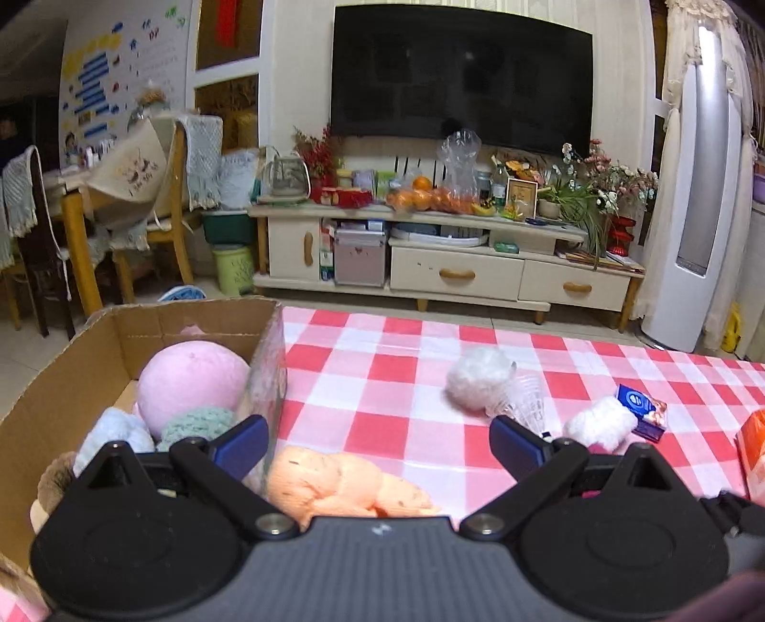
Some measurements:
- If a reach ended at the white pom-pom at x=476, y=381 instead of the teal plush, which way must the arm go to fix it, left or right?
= left
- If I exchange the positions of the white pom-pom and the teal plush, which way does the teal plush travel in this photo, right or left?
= right
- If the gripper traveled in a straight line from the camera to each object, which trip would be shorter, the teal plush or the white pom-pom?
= the teal plush
